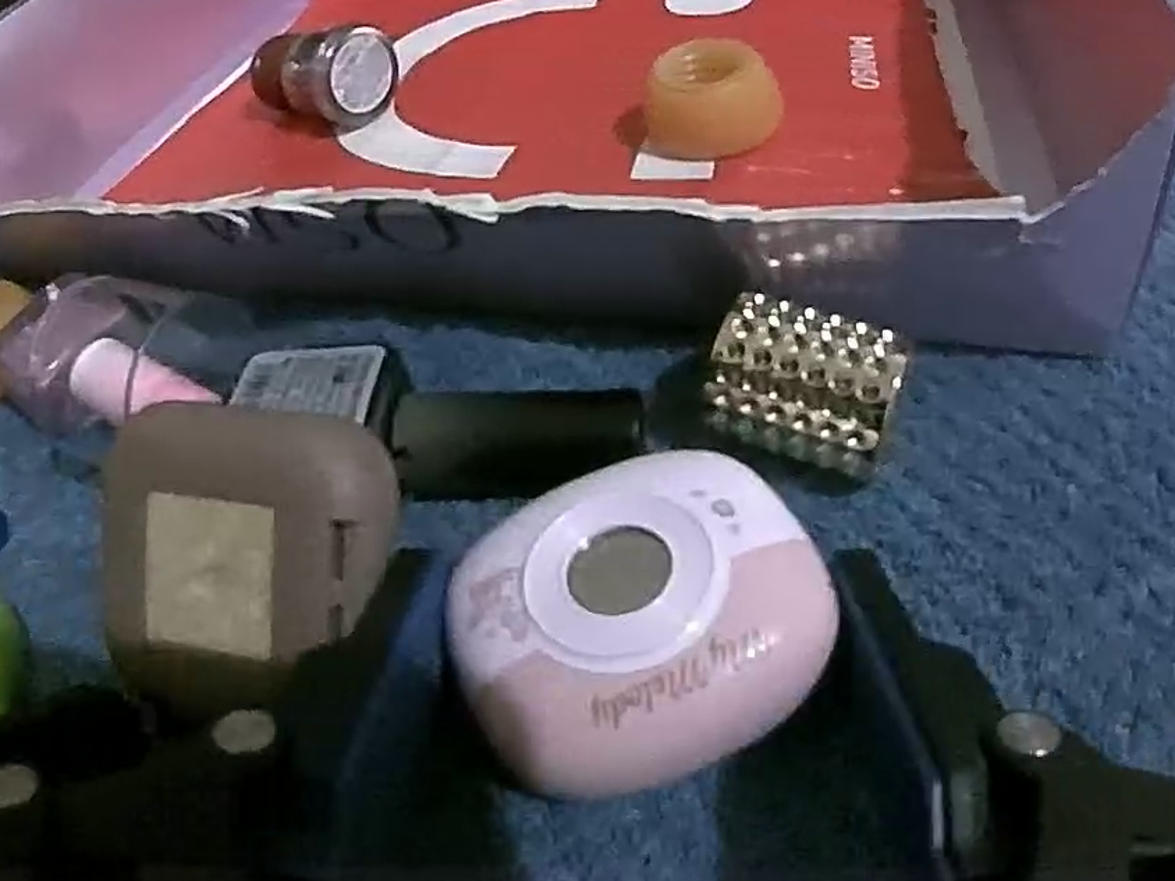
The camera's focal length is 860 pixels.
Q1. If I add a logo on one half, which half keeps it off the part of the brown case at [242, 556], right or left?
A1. right

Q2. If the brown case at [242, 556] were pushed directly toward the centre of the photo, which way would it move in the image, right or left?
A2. right

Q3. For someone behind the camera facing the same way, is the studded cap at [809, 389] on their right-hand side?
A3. yes

